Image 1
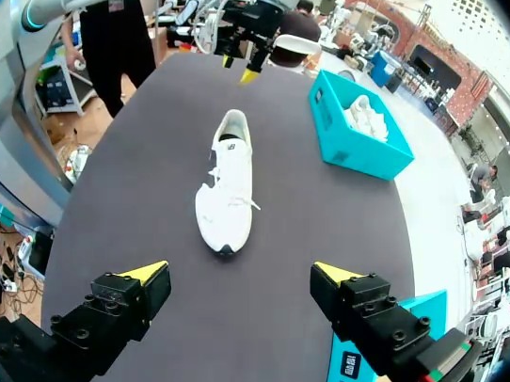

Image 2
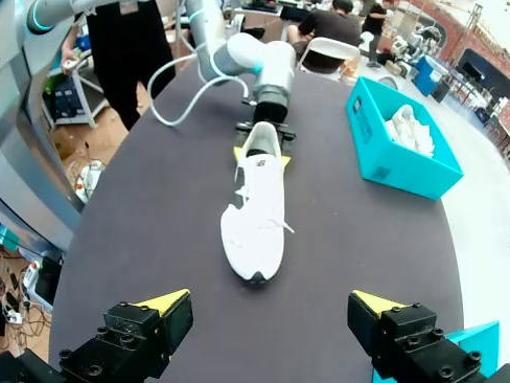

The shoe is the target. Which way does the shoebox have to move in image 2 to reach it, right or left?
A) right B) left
B

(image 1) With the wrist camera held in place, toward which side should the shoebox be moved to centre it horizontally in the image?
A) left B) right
A

